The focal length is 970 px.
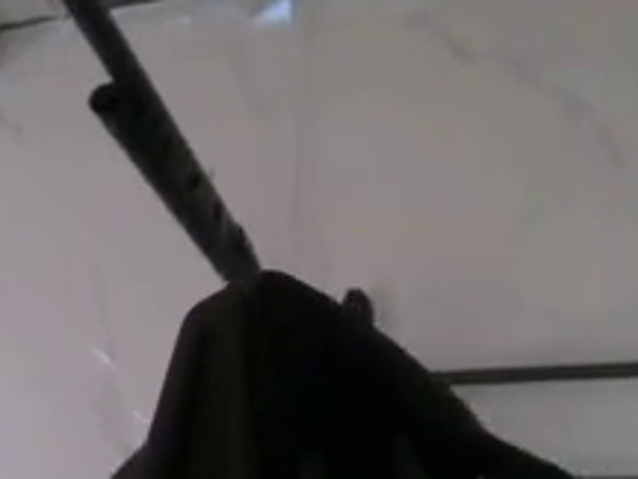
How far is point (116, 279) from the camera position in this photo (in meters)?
1.463

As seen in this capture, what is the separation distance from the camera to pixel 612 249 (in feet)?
4.270

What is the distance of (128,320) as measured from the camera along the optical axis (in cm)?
142.2

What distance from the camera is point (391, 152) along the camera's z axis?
144.9 centimetres

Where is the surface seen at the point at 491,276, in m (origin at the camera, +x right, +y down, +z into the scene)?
(0.224, 0.053, 1.322)

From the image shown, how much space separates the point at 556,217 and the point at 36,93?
91.0 centimetres

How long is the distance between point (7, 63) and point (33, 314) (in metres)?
0.528

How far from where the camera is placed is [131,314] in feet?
4.678

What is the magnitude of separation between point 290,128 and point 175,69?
0.249 metres

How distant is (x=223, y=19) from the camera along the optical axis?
1.652 metres

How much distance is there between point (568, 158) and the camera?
4.522 feet

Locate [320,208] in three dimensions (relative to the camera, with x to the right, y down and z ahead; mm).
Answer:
(-2, -42, 1436)

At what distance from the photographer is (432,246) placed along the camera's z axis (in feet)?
4.472

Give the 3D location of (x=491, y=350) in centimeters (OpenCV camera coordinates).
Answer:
(21.8, 14.6, 127.2)

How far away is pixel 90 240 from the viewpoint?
150.7 centimetres

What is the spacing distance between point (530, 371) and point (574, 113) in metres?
0.386
